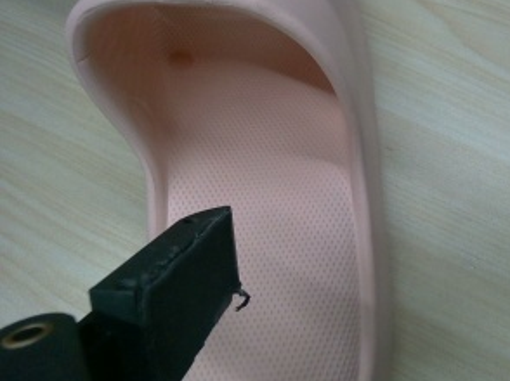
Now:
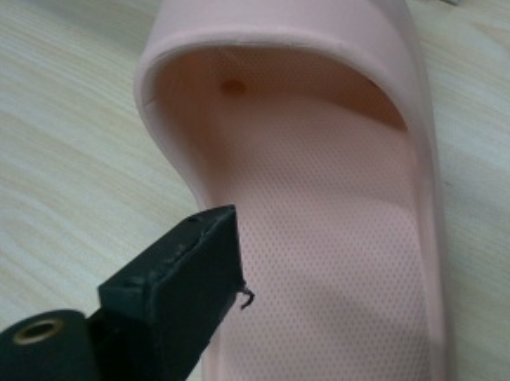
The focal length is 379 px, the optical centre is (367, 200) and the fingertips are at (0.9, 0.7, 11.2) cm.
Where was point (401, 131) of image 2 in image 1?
[336, 100]
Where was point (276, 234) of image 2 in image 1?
[219, 196]
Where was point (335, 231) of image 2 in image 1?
[275, 193]
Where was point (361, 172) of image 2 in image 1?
[302, 137]
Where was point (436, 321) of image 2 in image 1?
[367, 279]
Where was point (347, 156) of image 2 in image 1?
[289, 122]
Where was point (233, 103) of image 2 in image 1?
[180, 73]
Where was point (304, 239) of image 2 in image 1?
[247, 201]
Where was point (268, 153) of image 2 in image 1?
[213, 118]
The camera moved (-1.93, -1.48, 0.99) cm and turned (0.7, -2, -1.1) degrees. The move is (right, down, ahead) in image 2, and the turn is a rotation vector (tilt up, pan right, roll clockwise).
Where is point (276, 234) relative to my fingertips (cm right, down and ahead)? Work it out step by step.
In image 1: (219, 196)
Lens distortion: small
With the camera's turn undone = (219, 196) rotated by (-0.7, 2, 1.1) degrees = (234, 198)
Disparity in x = 234 - 276 = -42 px
Pixels from centre = 234 - 367 = -133 px
Depth = (focal length · move right - pixels from centre · move ahead) / disparity = (379 · (-1.93) - (-133) · 0.99) / (-42) = (-731.47 - (-131.67)) / (-42) = -599.8 / (-42) = 14.3 cm
Right of the camera = (x - centre x) · depth / focal length = (276 - 367) · 14.3 / 379 = -3.4 cm
Down from the camera = (y - centre y) · depth / focal length = (234 - 200) · 14.3 / 379 = 1.3 cm
From the fingertips = (right, down, depth) - fingertips = (-3.4, 1.3, 14.3) - (0.9, 0.7, 11.2) = (-4.3, 0.6, 3.1) cm
Would closing now pinch that exact spot? no
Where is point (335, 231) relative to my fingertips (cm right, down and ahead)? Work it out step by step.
In image 1: (275, 193)
Lens distortion: small
With the camera's turn undone = (275, 193) rotated by (-0.7, 2, 1.1) degrees = (289, 196)
Disparity in x = 289 - 335 = -46 px
Pixels from centre = 289 - 367 = -78 px
Depth = (focal length · move right - pixels from centre · move ahead) / disparity = (379 · (-1.93) - (-78) · 0.99) / (-46) = (-731.47 - (-77.22)) / (-46) = -654.25 / (-46) = 14.2 cm
Right of the camera = (x - centre x) · depth / focal length = (335 - 367) · 14.2 / 379 = -1.2 cm
Down from the camera = (y - centre y) · depth / focal length = (231 - 200) · 14.2 / 379 = 1.2 cm
From the fingertips = (right, down, depth) - fingertips = (-1.2, 1.2, 14.2) - (0.9, 0.7, 11.2) = (-2.1, 0.5, 3.0) cm
Would closing now pinch that exact spot? no
